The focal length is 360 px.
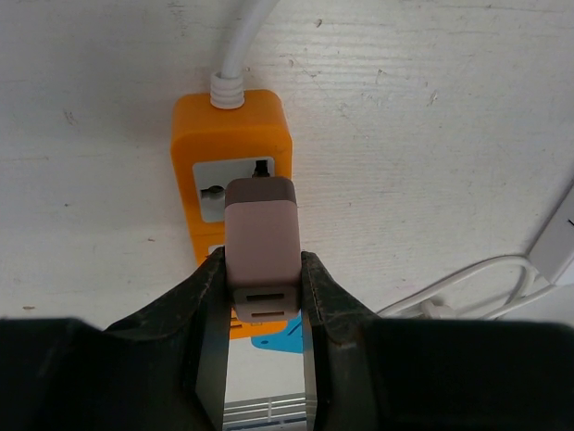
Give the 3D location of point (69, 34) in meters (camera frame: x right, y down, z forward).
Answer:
(-0.082, -0.068, 0.135)

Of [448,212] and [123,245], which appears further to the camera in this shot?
[448,212]

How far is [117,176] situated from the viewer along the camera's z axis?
7.10 inches

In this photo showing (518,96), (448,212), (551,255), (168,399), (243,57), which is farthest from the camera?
(551,255)

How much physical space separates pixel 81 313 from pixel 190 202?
156 mm

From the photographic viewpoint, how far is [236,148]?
144 millimetres

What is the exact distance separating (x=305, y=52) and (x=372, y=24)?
2.9cm

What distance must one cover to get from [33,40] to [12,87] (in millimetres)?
24

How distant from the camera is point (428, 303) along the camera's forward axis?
29.9 centimetres

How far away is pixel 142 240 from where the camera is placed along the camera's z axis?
0.698 ft

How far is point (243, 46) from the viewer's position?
0.139m

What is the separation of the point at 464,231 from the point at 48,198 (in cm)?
25.6

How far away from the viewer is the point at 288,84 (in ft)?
0.532

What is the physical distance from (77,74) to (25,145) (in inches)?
1.78

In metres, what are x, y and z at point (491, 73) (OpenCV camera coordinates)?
(0.098, -0.068, 0.174)

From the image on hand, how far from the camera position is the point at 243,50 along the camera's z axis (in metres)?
0.139

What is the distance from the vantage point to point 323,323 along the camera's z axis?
0.250 feet

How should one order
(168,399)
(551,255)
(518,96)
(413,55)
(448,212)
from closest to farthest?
(168,399) < (413,55) < (518,96) < (448,212) < (551,255)

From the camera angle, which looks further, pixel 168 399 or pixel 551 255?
pixel 551 255

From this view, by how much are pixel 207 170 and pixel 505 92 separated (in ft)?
0.498

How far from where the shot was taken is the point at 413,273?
0.280 m

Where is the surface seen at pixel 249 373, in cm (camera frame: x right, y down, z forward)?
(-3.7, 15.6, 35.5)

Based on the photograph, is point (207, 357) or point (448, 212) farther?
point (448, 212)
